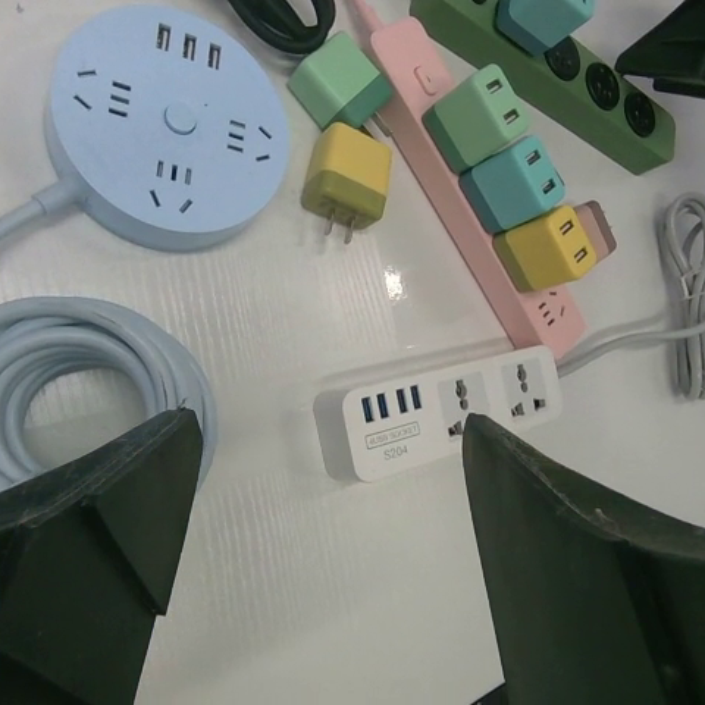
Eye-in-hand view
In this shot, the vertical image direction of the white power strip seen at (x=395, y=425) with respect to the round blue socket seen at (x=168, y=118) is down.
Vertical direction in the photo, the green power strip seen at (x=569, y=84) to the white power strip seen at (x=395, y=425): down.
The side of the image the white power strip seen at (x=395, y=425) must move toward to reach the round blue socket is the left.
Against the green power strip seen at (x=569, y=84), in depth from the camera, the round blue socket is closer.
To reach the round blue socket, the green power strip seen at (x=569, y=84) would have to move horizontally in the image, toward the left.
